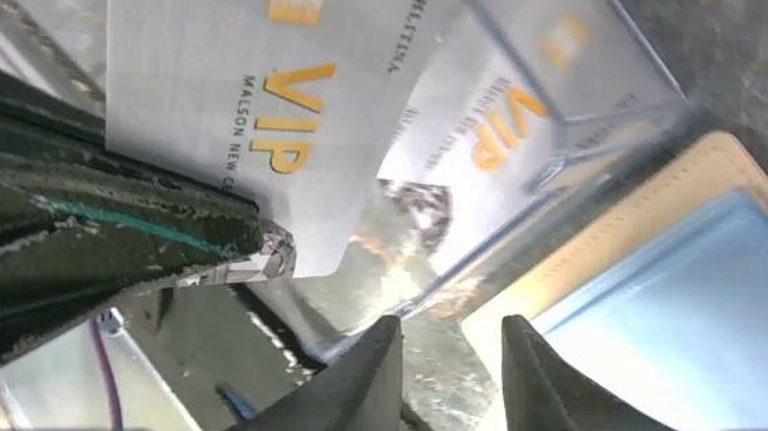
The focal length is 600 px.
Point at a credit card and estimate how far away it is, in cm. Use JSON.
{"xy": [275, 18], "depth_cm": 10.2}
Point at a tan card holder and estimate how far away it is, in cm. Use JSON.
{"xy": [714, 167], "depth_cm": 13.7}
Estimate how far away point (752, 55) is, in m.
0.128
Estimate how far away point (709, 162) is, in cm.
13.8
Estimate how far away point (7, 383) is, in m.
0.720
